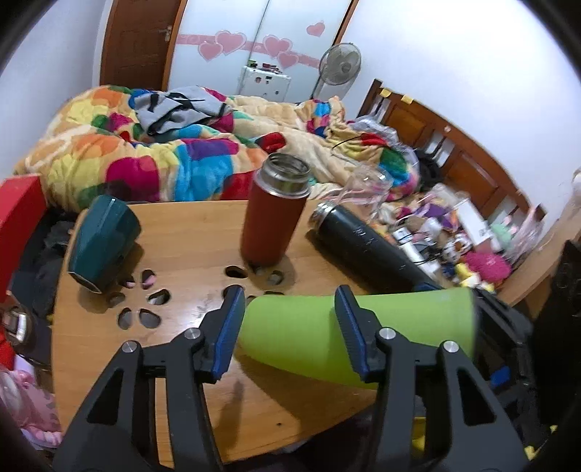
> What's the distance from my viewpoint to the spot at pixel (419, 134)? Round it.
114 cm
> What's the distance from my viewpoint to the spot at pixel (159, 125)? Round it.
53 cm
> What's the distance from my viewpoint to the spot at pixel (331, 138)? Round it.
86 cm
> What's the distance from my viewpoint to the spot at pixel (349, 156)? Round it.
82 cm
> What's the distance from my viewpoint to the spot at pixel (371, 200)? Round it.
33 cm
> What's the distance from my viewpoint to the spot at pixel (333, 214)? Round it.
30 cm
